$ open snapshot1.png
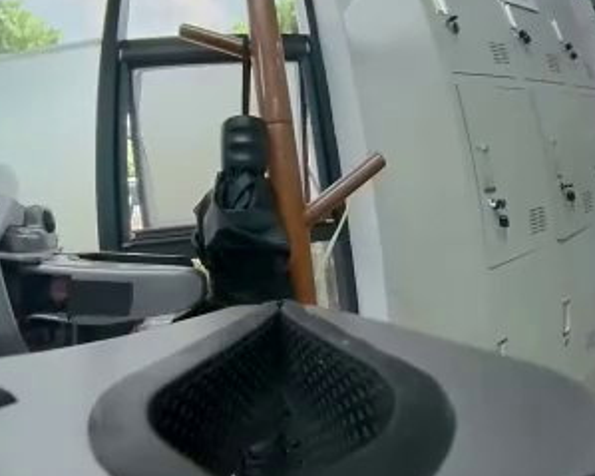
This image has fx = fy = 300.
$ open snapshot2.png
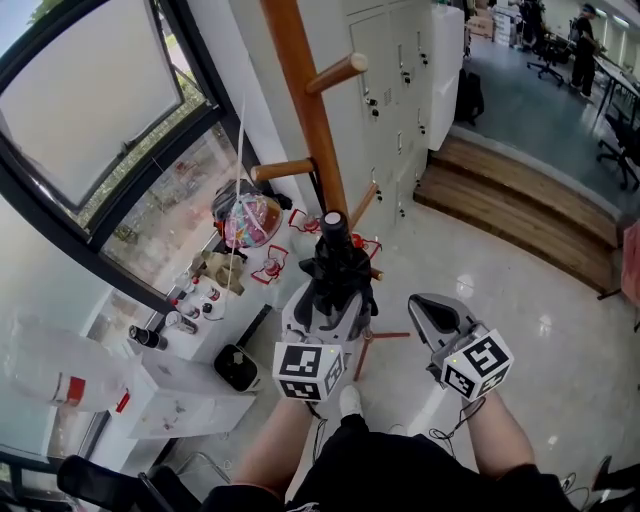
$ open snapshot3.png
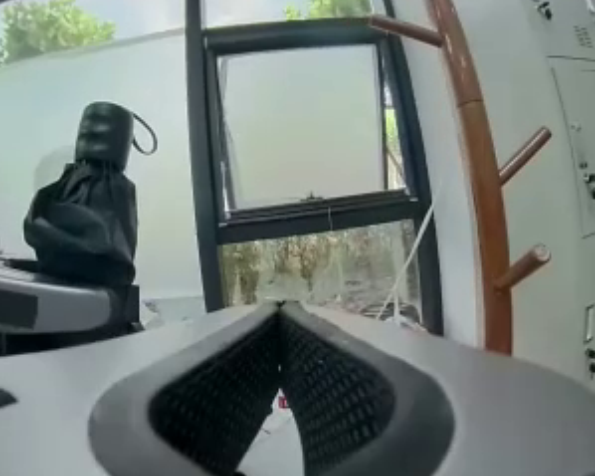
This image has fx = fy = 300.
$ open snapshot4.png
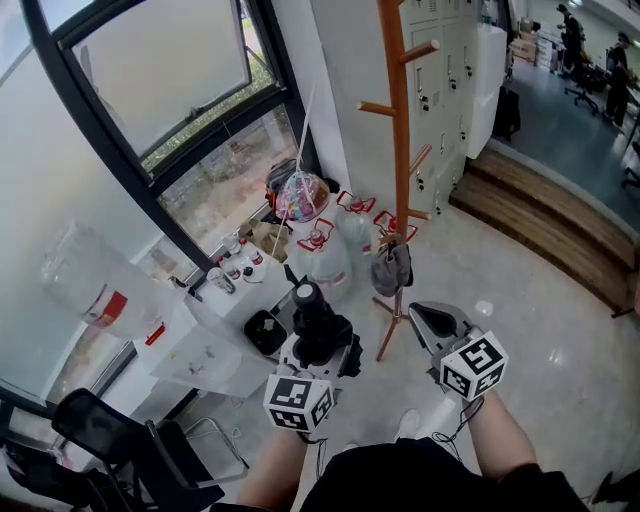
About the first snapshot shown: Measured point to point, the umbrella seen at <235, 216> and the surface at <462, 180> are fifty-seven centimetres apart.
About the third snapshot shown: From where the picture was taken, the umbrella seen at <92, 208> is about seventeen centimetres away.
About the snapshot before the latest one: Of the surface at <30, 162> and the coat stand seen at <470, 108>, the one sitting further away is the surface at <30, 162>.
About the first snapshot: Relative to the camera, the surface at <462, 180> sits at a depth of sixty centimetres.
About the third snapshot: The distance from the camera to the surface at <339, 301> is one hundred thirty-eight centimetres.
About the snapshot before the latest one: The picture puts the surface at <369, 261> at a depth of one hundred thirty-seven centimetres.
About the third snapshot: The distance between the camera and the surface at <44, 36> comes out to one hundred one centimetres.
